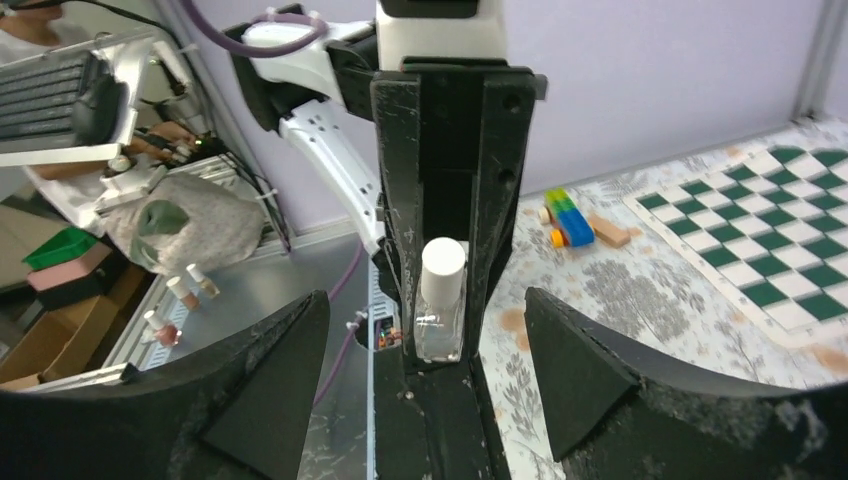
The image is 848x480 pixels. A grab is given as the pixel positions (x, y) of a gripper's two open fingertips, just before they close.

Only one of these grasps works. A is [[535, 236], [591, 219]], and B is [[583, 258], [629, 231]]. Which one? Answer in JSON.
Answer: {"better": "A", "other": "slips"}

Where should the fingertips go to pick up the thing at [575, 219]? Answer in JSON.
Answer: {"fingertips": [[542, 228], [591, 221]]}

